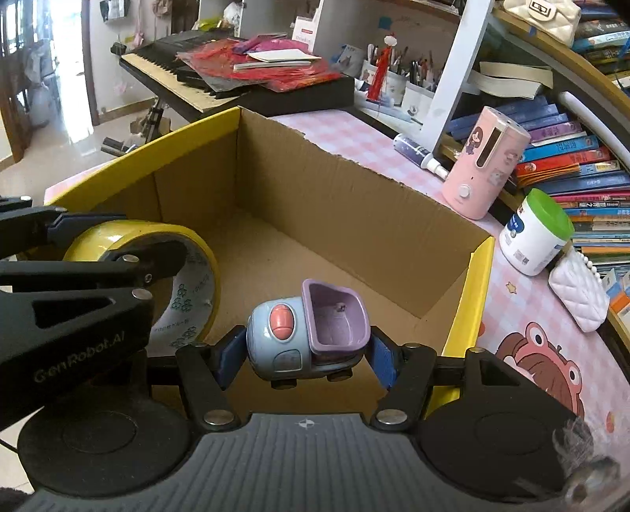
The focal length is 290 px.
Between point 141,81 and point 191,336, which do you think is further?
point 141,81

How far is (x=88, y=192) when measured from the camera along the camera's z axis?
0.492 feet

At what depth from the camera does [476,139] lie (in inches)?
13.21

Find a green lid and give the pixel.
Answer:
[551, 213]

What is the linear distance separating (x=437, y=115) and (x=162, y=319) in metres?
0.51

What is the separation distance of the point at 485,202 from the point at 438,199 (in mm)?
77

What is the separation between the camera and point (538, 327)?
288 mm

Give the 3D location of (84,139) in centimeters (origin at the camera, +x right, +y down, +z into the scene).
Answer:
(-172.2, -96.1, 168.2)

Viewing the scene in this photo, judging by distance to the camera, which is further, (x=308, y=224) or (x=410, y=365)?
(x=308, y=224)

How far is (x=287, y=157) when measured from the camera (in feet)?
0.78

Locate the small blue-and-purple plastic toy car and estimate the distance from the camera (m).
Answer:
(303,331), 0.115 m

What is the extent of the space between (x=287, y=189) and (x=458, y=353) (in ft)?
0.65

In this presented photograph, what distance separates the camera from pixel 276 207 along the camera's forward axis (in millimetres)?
283

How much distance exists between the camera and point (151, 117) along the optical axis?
1.09 meters

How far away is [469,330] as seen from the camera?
12.6cm

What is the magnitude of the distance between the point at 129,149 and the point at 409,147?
134.2cm

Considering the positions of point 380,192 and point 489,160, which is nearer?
point 380,192

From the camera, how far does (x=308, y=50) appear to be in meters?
0.63

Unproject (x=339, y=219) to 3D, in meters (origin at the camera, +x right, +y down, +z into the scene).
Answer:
(0.030, -0.036, 0.248)
